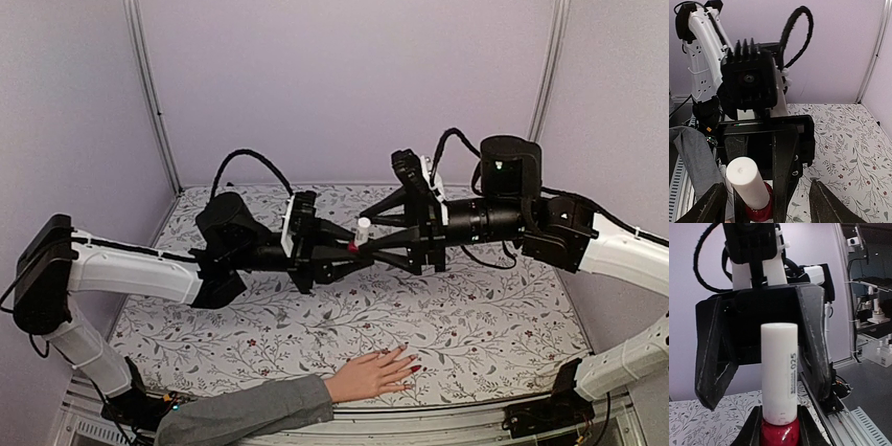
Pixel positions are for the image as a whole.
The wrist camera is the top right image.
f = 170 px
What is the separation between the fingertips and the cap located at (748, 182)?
approximately 3.4 centimetres
